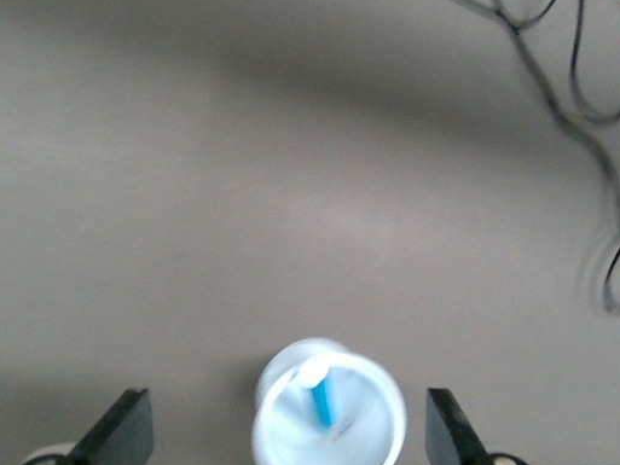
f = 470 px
[request] what depth is point column 145, row 248 at
Use centimeters. A rough figure will do.
[reply] 36 centimeters
[request] Quick one: depth of point column 274, row 295 in centimeters? A rough figure will do.
[reply] 38 centimeters
[request] Distance from camera to point column 548, row 296: does it exceed 90 centimeters?
[reply] nope
[request] Is it point column 23, row 312 or point column 399, row 116 that's farther from the camera?
[reply] point column 399, row 116
[request] Compare the depth of point column 86, row 236 and point column 468, row 85; which is closer to the camera?
[reply] point column 86, row 236
[request] Point column 274, row 295 and point column 548, row 296: distance in centimeters? A rough figure will do.
[reply] 24 centimeters
[request] Report the point-to-point distance between point column 399, row 116 and point column 23, row 312. Use centimeters. A rough figure will do.
[reply] 34 centimeters
